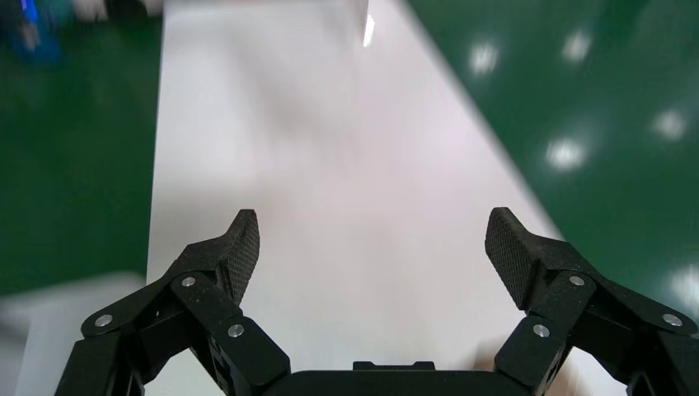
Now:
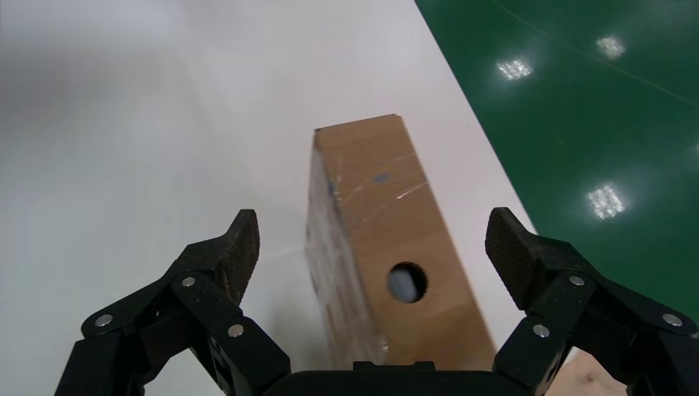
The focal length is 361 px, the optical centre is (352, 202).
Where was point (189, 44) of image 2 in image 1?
[304, 168]
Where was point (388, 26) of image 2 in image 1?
[484, 146]
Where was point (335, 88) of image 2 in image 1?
[438, 209]
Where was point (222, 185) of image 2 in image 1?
[337, 305]
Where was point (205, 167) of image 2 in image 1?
[321, 287]
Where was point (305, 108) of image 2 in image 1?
[411, 229]
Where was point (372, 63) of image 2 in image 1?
[472, 183]
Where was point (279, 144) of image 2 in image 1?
[388, 265]
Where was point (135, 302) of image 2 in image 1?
on the gripper
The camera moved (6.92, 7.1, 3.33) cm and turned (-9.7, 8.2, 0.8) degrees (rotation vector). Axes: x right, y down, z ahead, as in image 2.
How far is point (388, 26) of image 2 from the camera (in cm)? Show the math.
Match in image 1: (484, 146)
Lens distortion: small
Without the rotation = (484, 146) rotated by (9.7, -8.2, -0.8) degrees = (431, 83)
Disparity in y = 83 - 26 = 57 px
Pixels from centre = 83 - 202 = -119 px
Depth = (focal length · move down - pixels from centre · move ahead) / disparity = (361 · 7.1 - (-119) · 3.33) / 57 = (2563.1 - (-396.27)) / 57 = 2959.37 / 57 = 51.9 cm
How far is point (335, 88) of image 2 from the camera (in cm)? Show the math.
Match in image 1: (438, 209)
Lens distortion: small
Without the rotation = (438, 209) rotated by (9.7, -8.2, -0.8) degrees = (385, 147)
Disparity in y = 147 - 88 = 59 px
Pixels from centre = 147 - 202 = -55 px
Depth = (focal length · move down - pixels from centre · move ahead) / disparity = (361 · 7.1 - (-55) · 3.33) / 59 = (2563.1 - (-183.15)) / 59 = 2746.25 / 59 = 46.5 cm
